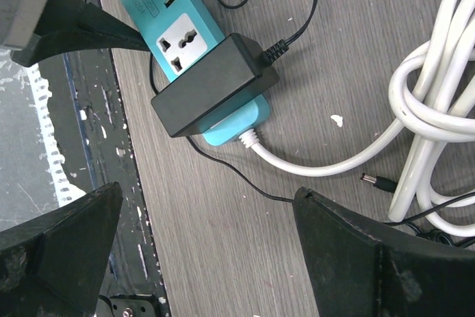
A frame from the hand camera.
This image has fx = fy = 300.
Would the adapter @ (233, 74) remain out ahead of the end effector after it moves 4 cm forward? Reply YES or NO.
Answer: YES
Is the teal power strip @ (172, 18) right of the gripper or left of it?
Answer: Hmm, left.
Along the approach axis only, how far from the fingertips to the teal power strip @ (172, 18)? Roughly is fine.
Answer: Around 0.14 m to go.
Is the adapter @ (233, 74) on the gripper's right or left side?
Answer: The adapter @ (233, 74)? right.
